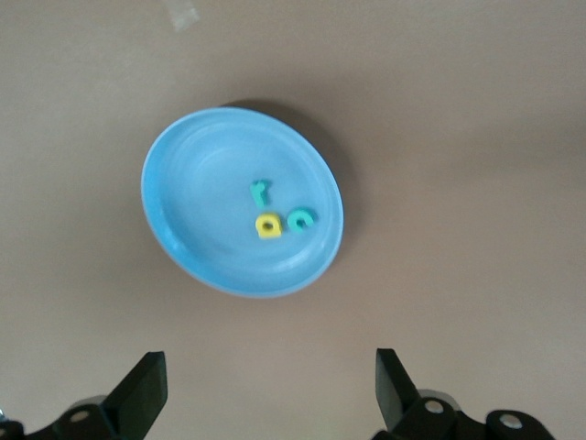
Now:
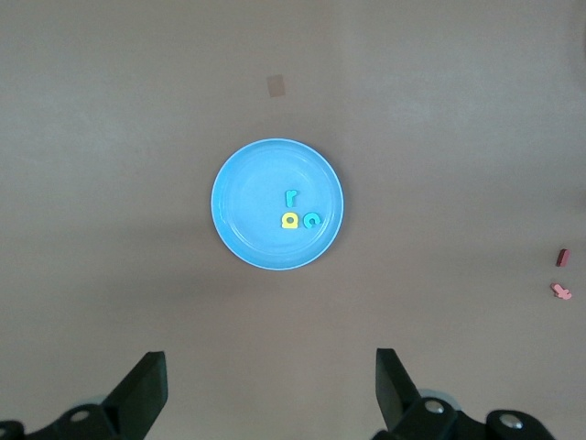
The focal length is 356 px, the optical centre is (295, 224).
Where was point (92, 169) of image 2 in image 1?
[6, 195]
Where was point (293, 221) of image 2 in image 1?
[272, 227]
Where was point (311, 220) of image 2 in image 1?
[299, 221]
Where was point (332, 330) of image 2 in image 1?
[366, 349]
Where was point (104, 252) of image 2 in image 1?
[69, 285]
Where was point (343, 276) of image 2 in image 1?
[368, 286]
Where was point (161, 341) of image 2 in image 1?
[168, 366]
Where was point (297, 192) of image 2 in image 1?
[266, 183]
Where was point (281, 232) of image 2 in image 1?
[259, 243]
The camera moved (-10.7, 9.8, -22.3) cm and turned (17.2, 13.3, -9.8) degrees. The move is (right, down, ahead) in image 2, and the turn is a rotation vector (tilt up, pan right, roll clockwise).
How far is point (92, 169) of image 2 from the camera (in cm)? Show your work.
Same point in image 1: (6, 195)
Lens distortion: small
Corrected for the turn = (6, 195) rotated by (-17.2, -13.3, 9.8) degrees = (-163, 239)
Parallax in x = -163 - 92 = -255 px
Pixels from centre = -163 - 295 = -458 px
Depth = (focal length · move right - pixels from centre · move ahead) / parallax = (356 · (-10.7) - (-458) · (-22.3)) / (-255) = (-3809.2 - 10213.4) / (-255) = -14022.6 / (-255) = 55.0 cm
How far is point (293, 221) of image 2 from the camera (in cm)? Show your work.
Same point in image 1: (272, 227)
Lens distortion: small
Corrected for the turn = (272, 227) rotated by (-17.2, -13.3, 9.8) degrees = (173, 328)
Parallax in x = 173 - 293 = -120 px
Pixels from centre = 173 - 295 = -122 px
Depth = (focal length · move right - pixels from centre · move ahead) / parallax = (356 · (-10.7) - (-122) · (-22.3)) / (-120) = (-3809.2 - 2720.6) / (-120) = -6529.8 / (-120) = 54.4 cm
